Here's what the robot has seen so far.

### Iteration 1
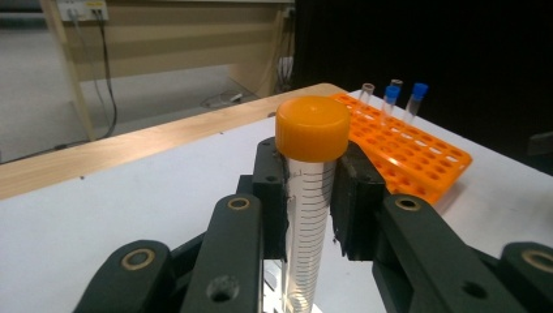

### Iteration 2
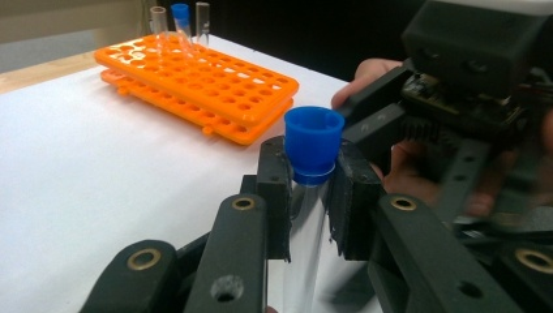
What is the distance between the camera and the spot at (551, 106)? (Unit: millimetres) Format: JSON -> {"value_mm": 114}
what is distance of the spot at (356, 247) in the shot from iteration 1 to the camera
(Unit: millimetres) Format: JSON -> {"value_mm": 80}
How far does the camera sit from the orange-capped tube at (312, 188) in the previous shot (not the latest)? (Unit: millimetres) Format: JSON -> {"value_mm": 92}
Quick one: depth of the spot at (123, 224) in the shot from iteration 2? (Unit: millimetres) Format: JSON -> {"value_mm": 231}
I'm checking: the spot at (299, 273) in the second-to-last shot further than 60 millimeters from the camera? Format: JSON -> {"value": true}
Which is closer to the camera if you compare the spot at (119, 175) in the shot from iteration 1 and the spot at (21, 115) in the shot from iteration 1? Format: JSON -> {"value": "spot at (119, 175) in the shot from iteration 1"}
